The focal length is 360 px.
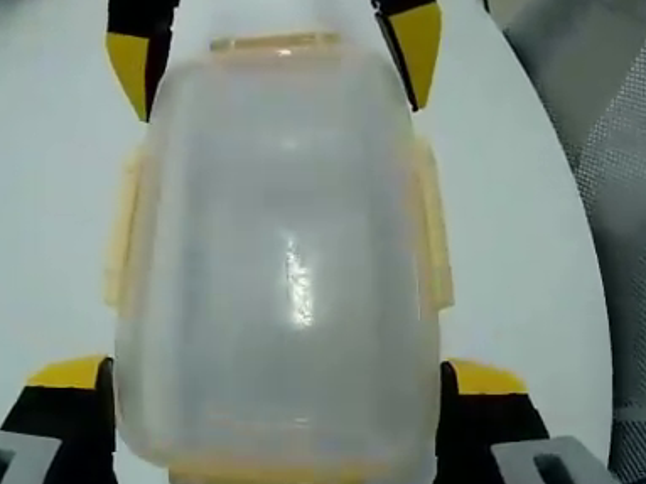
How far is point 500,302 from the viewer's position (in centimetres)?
18.4

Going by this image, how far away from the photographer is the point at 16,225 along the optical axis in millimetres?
189

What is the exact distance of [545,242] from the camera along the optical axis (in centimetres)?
19.4

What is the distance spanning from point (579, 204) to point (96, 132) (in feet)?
1.14

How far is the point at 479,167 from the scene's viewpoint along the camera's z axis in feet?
0.68

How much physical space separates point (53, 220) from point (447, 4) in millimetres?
367

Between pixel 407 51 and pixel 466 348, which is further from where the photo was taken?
pixel 466 348

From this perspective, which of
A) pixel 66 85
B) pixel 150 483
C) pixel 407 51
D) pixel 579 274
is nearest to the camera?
pixel 407 51

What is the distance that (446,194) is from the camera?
201 mm

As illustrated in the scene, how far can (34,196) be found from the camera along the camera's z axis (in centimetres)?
19.6

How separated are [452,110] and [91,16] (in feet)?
1.17

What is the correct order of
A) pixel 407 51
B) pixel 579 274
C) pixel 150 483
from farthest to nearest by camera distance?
pixel 579 274
pixel 150 483
pixel 407 51

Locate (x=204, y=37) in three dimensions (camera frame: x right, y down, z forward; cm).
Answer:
(-9.1, -16.0, 23.8)

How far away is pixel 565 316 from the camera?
181mm

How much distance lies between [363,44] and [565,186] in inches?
7.11

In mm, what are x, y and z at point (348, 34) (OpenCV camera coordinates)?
(23, -156, 239)

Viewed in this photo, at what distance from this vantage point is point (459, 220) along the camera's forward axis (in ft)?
0.65

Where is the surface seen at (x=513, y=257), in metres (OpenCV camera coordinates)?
(0.114, 0.012, 0.191)

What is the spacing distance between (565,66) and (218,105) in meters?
0.28

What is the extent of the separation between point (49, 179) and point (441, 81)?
294 millimetres

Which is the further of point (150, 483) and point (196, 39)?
point (196, 39)

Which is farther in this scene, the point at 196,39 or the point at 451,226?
the point at 196,39

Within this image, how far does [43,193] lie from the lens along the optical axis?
0.20 metres
